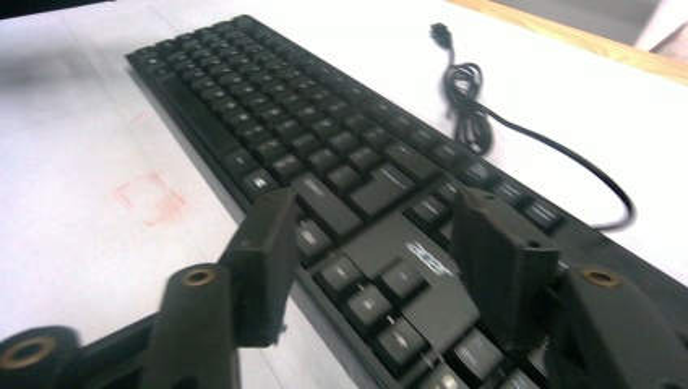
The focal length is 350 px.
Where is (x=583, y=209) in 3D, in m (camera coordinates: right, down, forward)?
(0.143, 0.010, 0.209)

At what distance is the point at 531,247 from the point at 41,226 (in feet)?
0.821

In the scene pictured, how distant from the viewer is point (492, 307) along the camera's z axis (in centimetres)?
8.0

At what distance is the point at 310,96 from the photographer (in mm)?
252

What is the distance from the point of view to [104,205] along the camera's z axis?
213 mm

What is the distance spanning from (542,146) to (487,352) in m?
0.171

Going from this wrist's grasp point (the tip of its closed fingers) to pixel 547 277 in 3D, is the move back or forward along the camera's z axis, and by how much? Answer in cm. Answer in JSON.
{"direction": "back", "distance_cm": 4.2}

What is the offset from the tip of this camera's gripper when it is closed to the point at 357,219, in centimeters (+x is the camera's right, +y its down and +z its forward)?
(-0.2, 0.6, 6.5)

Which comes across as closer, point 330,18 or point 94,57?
point 94,57

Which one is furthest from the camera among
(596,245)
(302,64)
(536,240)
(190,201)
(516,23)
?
(516,23)

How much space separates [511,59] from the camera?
336 mm

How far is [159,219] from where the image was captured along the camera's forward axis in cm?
20.5

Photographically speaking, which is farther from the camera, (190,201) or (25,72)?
(25,72)

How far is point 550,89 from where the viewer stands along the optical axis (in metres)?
0.300

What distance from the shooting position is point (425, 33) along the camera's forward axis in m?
0.372

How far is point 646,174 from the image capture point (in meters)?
0.232

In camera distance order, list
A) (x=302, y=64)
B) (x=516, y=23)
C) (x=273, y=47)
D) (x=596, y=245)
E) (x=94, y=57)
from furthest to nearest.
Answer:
(x=516, y=23)
(x=94, y=57)
(x=273, y=47)
(x=302, y=64)
(x=596, y=245)

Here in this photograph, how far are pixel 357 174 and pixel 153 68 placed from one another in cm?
21.3

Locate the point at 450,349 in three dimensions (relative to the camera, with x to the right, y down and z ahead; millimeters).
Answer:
(42, 61, 137)

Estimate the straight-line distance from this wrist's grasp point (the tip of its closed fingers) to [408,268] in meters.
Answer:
0.057

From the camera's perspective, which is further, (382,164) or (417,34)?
(417,34)

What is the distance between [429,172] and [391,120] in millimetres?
51

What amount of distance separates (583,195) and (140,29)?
0.443 meters

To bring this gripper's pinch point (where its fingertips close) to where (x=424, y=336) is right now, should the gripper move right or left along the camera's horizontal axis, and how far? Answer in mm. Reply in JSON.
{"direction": "right", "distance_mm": 24}

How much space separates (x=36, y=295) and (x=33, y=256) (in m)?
0.027

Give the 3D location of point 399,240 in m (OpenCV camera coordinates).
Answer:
(0.027, 0.023, 0.172)

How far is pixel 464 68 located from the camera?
305 millimetres
